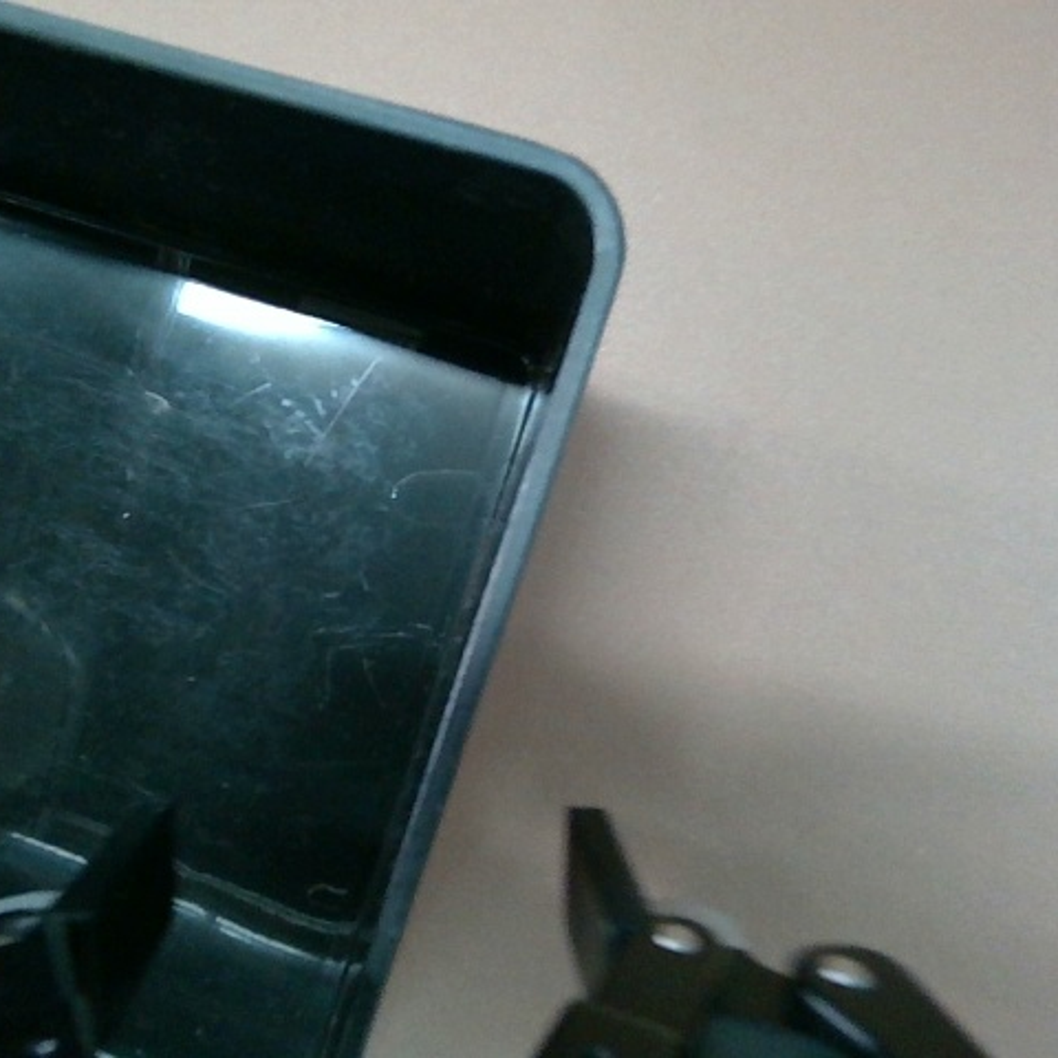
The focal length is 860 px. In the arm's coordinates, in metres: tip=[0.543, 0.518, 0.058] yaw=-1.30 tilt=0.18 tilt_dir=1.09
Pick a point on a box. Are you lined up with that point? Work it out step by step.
Box: pixel (164, 554)
Spot straight below the gripper: (419, 760)
Offset right in the image ≈ -0.072 m
Offset up in the image ≈ 0.054 m
Image right, in the arm's axes = (cos(yaw), sin(yaw)) = (cos(-1.30), sin(-1.30)) = (0.267, -0.964)
Image up, in the arm's axes = (-sin(yaw), cos(yaw)) = (0.964, 0.267)
Move = offset right * image right + offset up * image up = -0.072 * (0.267, -0.964) + 0.054 * (0.964, 0.267) = (0.033, 0.084) m
Goal = tip + move = (0.543, 0.518) + (0.033, 0.084) = (0.576, 0.602) m
Distance to move = sqrt(0.033^2 + 0.084^2) = 0.090 m
Lined up (within 0.02 m)? 0.090 >= 0.02, so no
